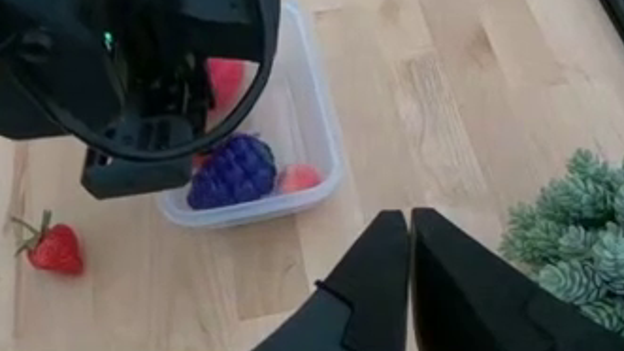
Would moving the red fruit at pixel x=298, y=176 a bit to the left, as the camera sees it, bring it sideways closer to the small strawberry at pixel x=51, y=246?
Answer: yes
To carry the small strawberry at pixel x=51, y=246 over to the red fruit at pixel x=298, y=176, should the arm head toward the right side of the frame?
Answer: yes
